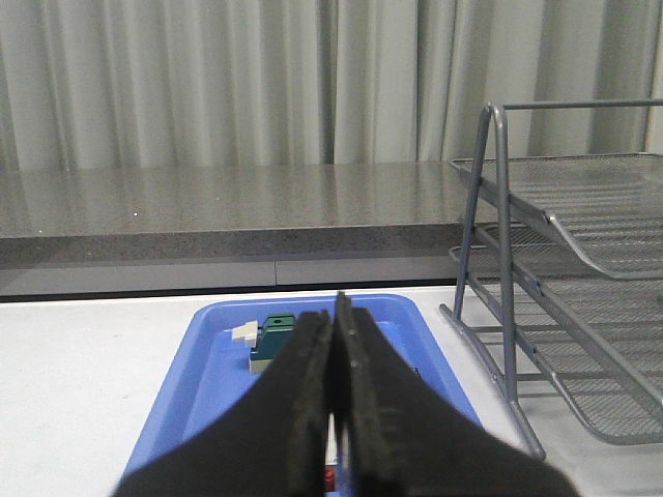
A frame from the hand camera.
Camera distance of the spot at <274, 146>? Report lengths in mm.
Somewhere near 1313 mm.
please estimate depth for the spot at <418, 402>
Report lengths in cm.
It's 7.5 cm away.
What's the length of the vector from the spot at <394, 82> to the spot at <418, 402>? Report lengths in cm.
Roughly 124.9 cm.
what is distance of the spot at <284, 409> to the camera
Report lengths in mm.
The depth is 74 mm.
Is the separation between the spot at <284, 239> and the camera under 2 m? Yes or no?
yes
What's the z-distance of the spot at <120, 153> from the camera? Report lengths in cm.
Approximately 131.5 cm.
